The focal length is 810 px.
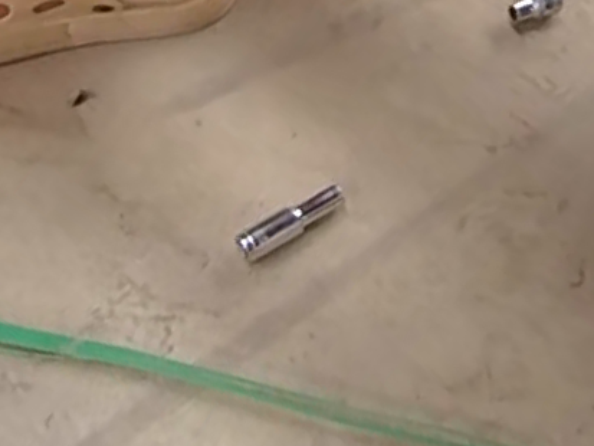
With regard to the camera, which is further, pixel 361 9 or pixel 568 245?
pixel 361 9

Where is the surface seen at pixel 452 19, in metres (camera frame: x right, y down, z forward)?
(0.119, -0.156, 0.624)

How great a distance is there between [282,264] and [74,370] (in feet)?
0.494

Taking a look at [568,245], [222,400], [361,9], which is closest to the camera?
[222,400]

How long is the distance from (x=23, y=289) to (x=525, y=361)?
1.083 feet

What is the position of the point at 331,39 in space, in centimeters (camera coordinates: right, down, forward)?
(2.6, -13.9, 61.7)

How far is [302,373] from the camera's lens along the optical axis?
51.8 centimetres

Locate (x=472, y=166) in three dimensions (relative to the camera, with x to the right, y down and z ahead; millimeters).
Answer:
(125, -40, 580)

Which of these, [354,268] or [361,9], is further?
[361,9]

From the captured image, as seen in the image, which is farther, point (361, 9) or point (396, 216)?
point (361, 9)

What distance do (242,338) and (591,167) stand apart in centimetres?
28.0

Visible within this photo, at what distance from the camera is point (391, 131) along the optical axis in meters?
0.585

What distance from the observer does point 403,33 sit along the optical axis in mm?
618

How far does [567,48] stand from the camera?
620 millimetres

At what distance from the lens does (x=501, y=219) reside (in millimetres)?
564

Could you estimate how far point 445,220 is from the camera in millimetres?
560

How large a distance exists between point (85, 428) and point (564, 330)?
31.4 cm

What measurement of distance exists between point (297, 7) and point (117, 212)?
8.38 inches

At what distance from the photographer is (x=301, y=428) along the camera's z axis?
0.504m

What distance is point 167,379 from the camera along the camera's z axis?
0.518 meters

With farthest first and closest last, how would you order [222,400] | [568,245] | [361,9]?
[361,9], [568,245], [222,400]

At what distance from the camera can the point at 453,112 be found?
1.951ft

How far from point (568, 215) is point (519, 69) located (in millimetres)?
118
